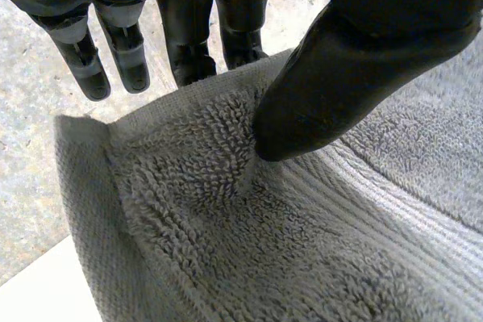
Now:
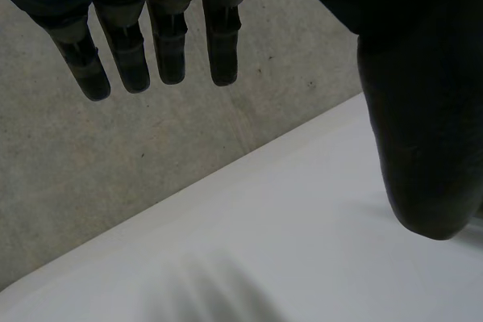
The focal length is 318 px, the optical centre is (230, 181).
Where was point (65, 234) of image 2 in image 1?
out of view
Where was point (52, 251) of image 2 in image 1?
out of view
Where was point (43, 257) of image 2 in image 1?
out of view
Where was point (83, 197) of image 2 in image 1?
[2, 219]
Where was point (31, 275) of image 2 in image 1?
out of view
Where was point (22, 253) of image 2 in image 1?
out of view
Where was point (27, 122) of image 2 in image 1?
out of view
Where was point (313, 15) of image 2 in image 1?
out of view
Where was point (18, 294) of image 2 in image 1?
out of view
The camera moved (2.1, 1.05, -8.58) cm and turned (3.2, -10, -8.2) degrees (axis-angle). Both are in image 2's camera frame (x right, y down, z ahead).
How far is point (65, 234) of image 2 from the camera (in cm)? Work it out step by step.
Same point in image 1: out of view, so can't triangulate
Depth ≈ 60.1 cm
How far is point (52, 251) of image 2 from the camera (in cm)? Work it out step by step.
Same point in image 1: out of view, so can't triangulate
Depth ≈ 59.6 cm
